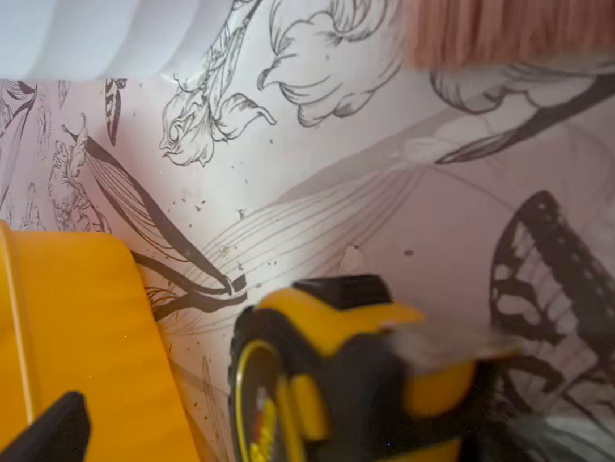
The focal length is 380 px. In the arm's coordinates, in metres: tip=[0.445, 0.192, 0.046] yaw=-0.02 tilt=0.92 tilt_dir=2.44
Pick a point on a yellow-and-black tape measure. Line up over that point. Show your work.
Yellow-and-black tape measure: at (313, 393)
Spot straight below the gripper: (262, 414)
Offset right in the picture ≈ 0.024 m
Offset up in the picture ≈ 0.014 m
Picture right, in the arm's axes = (cos(yaw), sin(yaw)) = (cos(-0.02), sin(-0.02)) = (1.000, -0.020)
Picture up, in the arm's axes = (-sin(yaw), cos(yaw)) = (0.020, 1.000)
Move = offset right · picture right + offset up · picture up = 0.024 · (1.000, -0.020) + 0.014 · (0.020, 1.000) = (0.024, 0.014) m
New position = tip + move = (0.445, 0.192) + (0.024, 0.014) = (0.469, 0.206) m
Length of the move = √(0.024² + 0.014²) = 0.028 m
Lined up to begin with (within 0.02 m)? 0.028 ≥ 0.02, so no
